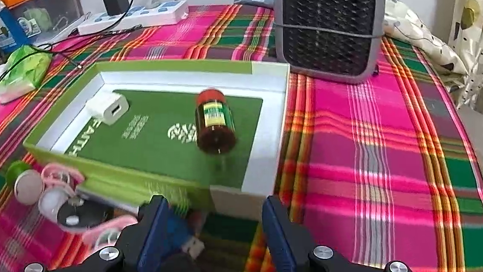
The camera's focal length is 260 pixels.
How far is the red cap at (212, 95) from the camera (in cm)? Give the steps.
Real size ~ 2.4 cm
Edge pixels: (196, 98), (223, 94)
Size in the image = sqrt((223 - 196)**2 + (98 - 94)**2) = 27 px
Depth = focal length * real size / size in the image = 260 * 2.4 / 27 = 23.1 cm
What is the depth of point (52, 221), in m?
0.188
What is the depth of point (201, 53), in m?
0.336
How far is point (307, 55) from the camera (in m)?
0.251
